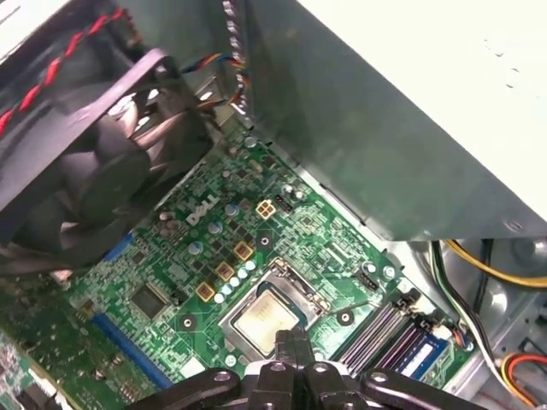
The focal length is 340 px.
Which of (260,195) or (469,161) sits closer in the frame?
(469,161)

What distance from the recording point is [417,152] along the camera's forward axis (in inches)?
4.69

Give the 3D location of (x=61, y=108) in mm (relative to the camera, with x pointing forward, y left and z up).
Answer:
(94, 60, 28)

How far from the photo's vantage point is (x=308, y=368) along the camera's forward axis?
0.363 feet

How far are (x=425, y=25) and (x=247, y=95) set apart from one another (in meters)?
0.128

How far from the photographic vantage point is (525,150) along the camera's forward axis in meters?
0.098

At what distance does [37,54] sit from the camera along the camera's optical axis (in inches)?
3.46

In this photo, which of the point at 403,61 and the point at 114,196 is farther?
the point at 114,196

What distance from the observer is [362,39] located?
0.332 feet

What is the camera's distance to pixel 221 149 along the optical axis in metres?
0.239

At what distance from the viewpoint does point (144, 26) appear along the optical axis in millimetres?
131

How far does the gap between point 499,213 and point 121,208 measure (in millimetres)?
166

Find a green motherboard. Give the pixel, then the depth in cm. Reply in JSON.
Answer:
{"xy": [205, 255], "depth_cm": 23.3}

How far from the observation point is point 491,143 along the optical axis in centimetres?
9.8

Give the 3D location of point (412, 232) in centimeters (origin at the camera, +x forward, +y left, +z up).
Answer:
(18.6, -7.6, -1.3)

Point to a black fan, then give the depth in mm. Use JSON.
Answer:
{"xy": [94, 162], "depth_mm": 121}

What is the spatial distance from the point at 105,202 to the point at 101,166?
0.023 metres

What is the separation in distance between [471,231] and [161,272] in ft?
0.612

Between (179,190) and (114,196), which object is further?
(179,190)
